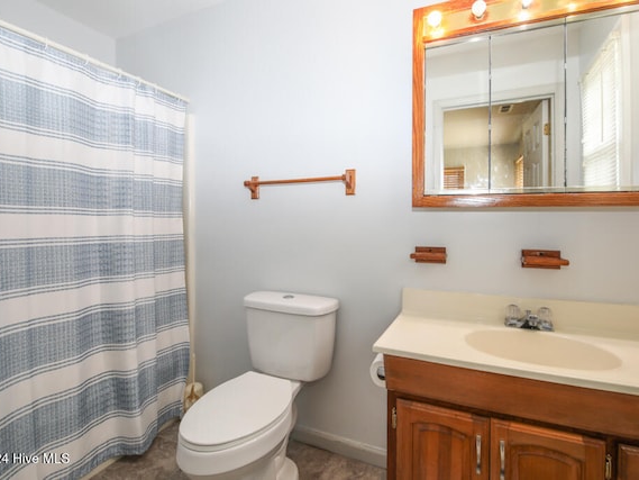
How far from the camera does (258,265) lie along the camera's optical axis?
1.88 m

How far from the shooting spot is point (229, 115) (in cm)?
194

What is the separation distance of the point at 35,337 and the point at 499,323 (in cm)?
186

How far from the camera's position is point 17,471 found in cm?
127

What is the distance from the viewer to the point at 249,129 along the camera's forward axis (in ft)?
6.17

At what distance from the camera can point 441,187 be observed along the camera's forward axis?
143 centimetres

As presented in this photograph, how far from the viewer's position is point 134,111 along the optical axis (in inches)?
66.2

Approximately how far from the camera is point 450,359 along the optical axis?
3.31 ft

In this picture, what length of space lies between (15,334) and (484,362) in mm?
1650

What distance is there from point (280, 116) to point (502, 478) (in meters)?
1.76

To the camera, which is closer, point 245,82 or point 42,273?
point 42,273

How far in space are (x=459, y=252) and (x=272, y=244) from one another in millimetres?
956

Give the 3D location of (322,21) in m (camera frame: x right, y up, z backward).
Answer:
(0.02, 1.09, -1.66)

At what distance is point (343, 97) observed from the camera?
5.33 ft

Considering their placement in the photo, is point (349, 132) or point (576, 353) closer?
point (576, 353)

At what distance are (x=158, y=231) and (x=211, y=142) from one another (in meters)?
0.61

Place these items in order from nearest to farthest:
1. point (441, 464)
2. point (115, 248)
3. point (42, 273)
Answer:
1. point (441, 464)
2. point (42, 273)
3. point (115, 248)

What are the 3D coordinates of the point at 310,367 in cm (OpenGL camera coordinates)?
(-4, -59, -154)

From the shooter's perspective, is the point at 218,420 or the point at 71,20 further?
the point at 71,20

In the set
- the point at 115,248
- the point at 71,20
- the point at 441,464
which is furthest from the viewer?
the point at 71,20

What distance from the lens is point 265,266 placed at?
6.09 ft

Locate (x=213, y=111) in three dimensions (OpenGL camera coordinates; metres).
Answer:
(-0.62, 0.76, -1.98)

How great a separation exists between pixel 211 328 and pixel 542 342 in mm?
1706
